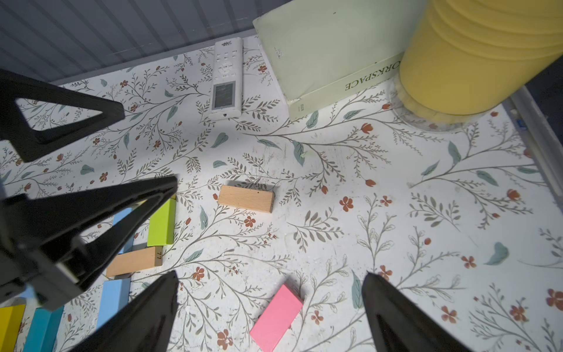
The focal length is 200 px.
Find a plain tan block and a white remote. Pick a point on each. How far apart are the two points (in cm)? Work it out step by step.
Plain tan block: pixel (237, 197), depth ~ 26.9 cm
White remote: pixel (227, 62), depth ~ 34.8 cm
Offset in the image plane ~ 21.4 cm
Depth offset = 34.8 - 26.9 = 7.9 cm
Total distance = sqrt(offset in the image plane**2 + depth offset**2) = sqrt(21.4**2 + 7.9**2) = 22.8 cm
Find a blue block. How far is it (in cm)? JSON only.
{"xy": [45, 321], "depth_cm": 26.4}
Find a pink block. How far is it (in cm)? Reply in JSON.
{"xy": [272, 324], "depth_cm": 21.3}
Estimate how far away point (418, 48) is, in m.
0.202
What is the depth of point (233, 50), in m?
0.356
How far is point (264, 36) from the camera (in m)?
0.314
